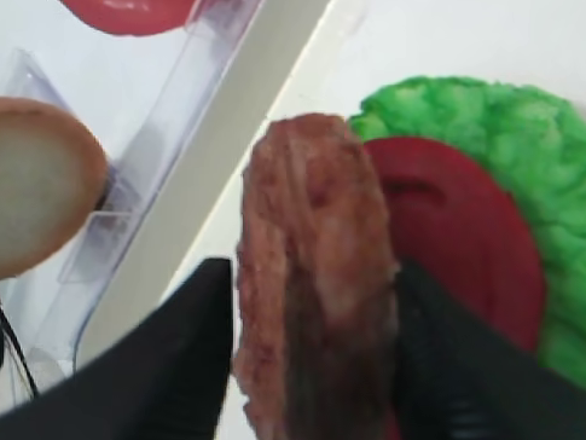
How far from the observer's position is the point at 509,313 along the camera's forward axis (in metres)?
0.140

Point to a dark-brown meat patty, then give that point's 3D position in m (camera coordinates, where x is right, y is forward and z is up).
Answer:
[312,289], at (0.003, 0.103, -0.012)

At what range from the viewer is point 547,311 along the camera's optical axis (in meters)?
0.143

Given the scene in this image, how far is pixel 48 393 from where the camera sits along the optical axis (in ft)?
0.242

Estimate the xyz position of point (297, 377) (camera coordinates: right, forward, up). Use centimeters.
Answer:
(0.1, 10.6, -2.8)

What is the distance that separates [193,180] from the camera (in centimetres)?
24.4

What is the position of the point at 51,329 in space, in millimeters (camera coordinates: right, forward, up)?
(-135, 342, -61)

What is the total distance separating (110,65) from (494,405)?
11.59 inches

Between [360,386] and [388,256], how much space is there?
23 mm

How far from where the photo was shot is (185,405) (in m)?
0.084

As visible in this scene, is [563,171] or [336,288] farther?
[563,171]

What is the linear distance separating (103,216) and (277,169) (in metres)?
0.209

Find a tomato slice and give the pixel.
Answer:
(462, 241)

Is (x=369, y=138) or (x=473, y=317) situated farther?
(x=369, y=138)

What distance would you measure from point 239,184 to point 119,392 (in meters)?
0.174

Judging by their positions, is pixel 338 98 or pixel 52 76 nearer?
pixel 338 98

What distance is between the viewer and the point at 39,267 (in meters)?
0.351

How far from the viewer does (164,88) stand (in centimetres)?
28.4

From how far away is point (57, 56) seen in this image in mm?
355
